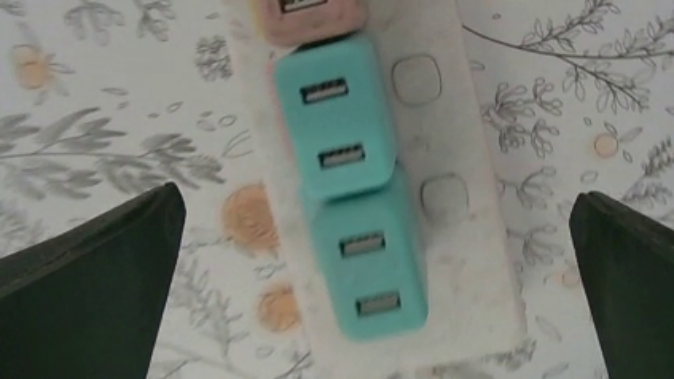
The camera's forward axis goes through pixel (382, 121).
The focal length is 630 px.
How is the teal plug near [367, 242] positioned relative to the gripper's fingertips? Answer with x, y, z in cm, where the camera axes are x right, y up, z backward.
(-0.2, -1.4, -2.1)
